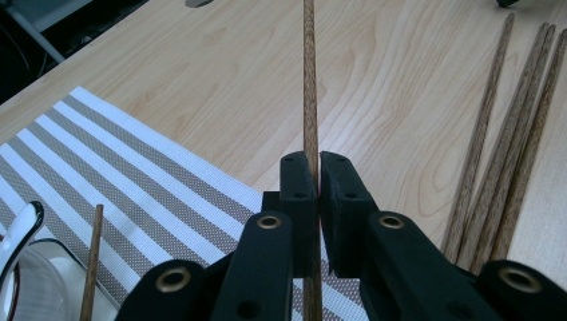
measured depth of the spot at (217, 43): 0.334 metres
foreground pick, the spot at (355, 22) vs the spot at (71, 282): The spot at (71, 282)
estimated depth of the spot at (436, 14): 0.290 metres
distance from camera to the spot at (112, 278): 0.201 metres
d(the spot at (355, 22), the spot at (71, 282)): 0.341 metres
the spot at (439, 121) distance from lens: 0.221 metres
